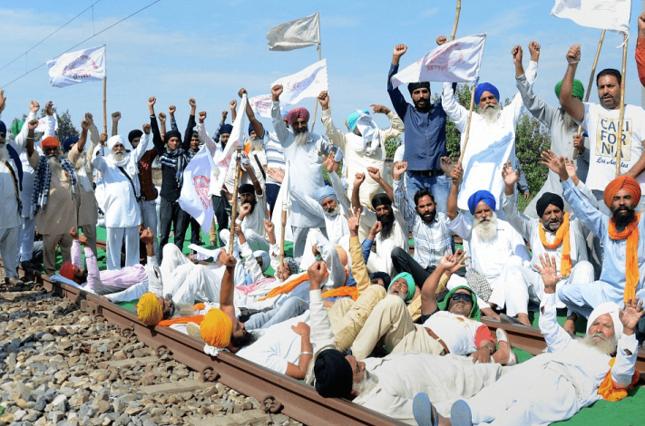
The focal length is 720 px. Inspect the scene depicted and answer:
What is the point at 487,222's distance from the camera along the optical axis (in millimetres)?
7585

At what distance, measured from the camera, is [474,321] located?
608 cm

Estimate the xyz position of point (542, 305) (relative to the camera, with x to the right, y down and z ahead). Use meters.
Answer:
(1.61, 0.68, 5.20)

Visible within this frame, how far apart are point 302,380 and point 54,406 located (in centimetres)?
184

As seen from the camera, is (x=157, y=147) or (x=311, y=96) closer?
(x=311, y=96)

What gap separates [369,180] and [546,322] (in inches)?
177

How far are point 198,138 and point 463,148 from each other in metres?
5.48

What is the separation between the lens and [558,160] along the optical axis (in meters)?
6.54

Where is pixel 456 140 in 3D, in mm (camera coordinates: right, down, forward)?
(4943, -2686, 26293)

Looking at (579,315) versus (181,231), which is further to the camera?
(181,231)

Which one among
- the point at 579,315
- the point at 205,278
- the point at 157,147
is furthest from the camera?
the point at 157,147

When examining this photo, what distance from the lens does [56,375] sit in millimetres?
6145

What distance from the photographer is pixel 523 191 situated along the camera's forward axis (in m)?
9.48

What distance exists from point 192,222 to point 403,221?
22.6 feet

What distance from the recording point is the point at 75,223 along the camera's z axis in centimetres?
1086

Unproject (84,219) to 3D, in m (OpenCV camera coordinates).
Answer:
(-3.68, 0.11, 11.26)

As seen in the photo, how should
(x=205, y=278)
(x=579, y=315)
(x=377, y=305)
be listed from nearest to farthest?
(x=377, y=305), (x=579, y=315), (x=205, y=278)

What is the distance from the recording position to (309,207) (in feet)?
32.4

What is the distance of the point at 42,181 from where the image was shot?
10623 millimetres

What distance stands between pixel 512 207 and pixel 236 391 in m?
3.85

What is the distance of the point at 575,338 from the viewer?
17.3ft

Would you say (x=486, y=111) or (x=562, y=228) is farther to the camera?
(x=486, y=111)

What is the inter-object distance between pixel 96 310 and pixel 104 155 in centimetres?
417
